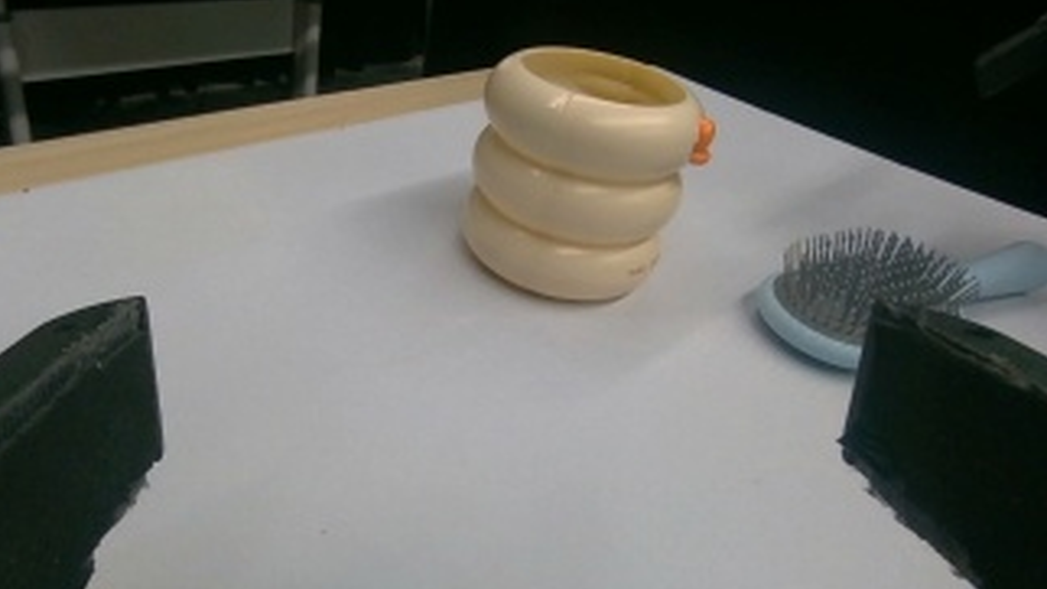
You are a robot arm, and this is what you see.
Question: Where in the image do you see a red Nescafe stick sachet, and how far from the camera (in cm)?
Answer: Not in the image

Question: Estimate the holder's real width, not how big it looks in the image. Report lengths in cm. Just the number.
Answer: 9.8

